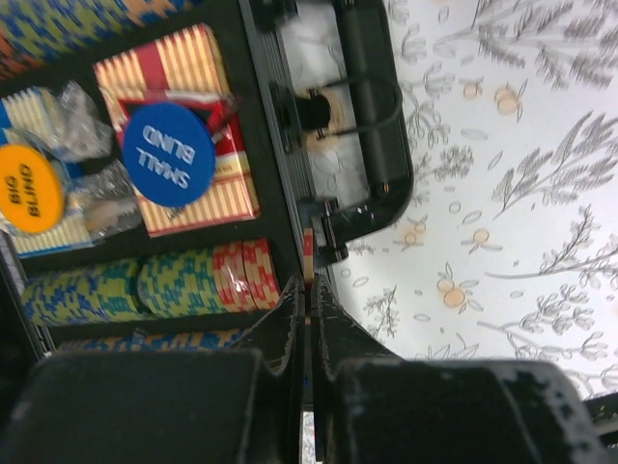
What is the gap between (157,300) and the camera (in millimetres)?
209

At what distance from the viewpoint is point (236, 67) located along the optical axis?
17.7cm

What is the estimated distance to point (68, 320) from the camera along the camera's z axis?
0.235m

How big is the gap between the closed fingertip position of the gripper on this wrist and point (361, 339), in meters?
0.067

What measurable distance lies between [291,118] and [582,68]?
0.483ft

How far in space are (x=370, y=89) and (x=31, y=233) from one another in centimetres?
20.7

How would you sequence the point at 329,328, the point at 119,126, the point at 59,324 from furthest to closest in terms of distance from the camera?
the point at 59,324
the point at 119,126
the point at 329,328

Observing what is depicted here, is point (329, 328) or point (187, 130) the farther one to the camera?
point (187, 130)

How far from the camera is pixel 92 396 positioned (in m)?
0.032

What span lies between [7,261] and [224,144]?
0.615 ft

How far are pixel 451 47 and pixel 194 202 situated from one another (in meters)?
0.157

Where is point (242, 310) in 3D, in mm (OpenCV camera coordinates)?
(-39, 42, 206)

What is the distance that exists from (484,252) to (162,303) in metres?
0.187

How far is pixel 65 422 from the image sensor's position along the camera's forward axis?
0.100ft

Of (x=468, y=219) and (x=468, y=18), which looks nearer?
(x=468, y=18)

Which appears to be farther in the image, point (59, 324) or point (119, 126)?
point (59, 324)

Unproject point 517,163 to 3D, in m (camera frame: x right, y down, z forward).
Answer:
(0.110, -0.038, 0.205)

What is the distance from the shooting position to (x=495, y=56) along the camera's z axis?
195mm

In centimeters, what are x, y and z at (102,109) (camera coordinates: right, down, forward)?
(-11.2, -6.5, 19.9)

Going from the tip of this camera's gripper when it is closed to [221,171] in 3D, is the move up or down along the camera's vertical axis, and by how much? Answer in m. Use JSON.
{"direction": "up", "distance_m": 0.050}

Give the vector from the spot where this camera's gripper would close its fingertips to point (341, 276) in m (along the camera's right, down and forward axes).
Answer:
(0.020, 0.009, 0.102)

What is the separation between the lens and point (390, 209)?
20.7cm

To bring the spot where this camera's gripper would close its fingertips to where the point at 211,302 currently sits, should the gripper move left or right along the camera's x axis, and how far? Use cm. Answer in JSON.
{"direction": "left", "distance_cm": 5.3}

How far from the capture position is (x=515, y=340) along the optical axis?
0.232 meters

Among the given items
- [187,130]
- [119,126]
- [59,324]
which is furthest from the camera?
[59,324]

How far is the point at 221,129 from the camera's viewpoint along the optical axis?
0.176 meters

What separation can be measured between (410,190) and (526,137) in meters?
0.067
